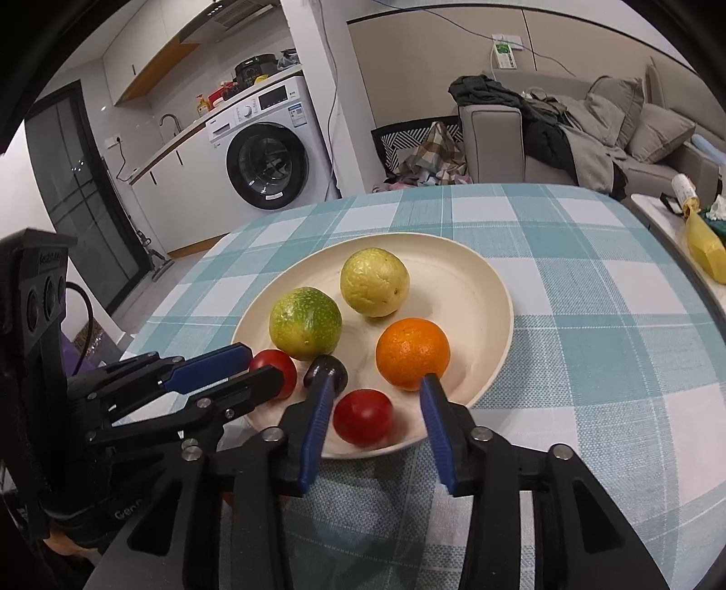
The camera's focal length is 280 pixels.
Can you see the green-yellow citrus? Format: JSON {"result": true}
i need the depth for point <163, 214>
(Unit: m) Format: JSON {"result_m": 1.442}
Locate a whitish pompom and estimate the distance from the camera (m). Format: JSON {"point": null, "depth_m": null}
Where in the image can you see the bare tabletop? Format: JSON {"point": null}
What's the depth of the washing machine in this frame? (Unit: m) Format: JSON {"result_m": 1.147}
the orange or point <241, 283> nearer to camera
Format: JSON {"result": "orange"}
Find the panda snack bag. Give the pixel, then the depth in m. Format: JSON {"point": null, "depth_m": null}
